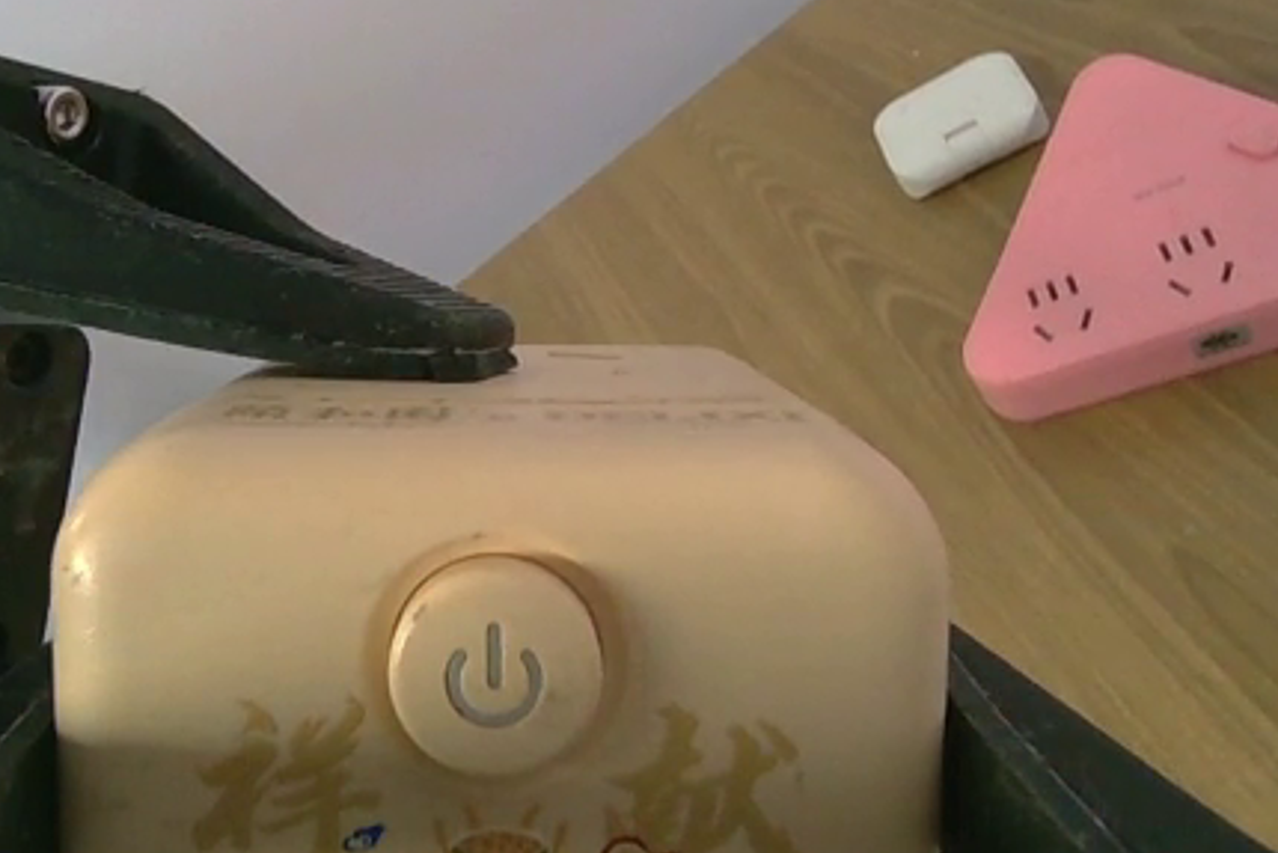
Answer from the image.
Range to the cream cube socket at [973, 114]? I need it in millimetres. 491 mm
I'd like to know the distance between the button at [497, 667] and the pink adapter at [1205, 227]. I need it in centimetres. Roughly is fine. 37 cm
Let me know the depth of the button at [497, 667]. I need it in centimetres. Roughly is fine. 7 cm
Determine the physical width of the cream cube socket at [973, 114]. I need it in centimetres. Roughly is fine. 7 cm
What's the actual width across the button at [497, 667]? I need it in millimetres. 12 mm
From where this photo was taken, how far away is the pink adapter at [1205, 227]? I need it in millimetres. 365 mm
